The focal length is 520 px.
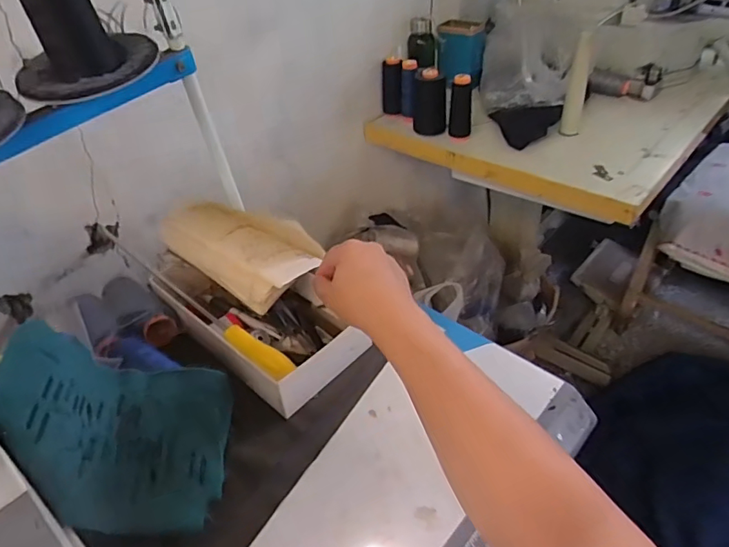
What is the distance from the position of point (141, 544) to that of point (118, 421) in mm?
105

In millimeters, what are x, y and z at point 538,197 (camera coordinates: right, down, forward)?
(292, -127, 866)

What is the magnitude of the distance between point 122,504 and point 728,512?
4.389 feet

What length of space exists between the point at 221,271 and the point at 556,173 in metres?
0.598

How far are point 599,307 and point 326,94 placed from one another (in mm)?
1058

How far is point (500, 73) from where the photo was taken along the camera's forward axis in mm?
1001

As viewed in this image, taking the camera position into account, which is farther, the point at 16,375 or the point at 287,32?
the point at 287,32

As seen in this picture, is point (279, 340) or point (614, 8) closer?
point (279, 340)

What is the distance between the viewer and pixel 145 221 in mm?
769

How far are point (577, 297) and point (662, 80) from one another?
2.276 feet

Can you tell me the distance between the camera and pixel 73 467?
40.2cm

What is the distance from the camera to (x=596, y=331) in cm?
149.9

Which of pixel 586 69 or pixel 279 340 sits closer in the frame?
pixel 279 340

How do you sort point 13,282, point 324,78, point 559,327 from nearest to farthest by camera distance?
point 13,282, point 324,78, point 559,327

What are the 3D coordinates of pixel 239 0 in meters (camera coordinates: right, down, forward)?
(-0.181, -0.396, 0.748)

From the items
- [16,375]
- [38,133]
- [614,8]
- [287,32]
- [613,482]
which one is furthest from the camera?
[613,482]

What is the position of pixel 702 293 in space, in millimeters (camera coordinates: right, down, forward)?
(985, 59, 1501)

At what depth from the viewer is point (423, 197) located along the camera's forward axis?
134.3cm

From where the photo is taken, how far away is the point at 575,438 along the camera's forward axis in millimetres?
504

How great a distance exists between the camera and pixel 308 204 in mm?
1001

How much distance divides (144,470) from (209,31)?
613mm

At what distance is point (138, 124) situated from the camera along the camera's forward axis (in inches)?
27.85

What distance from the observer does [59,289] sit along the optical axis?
27.65 inches
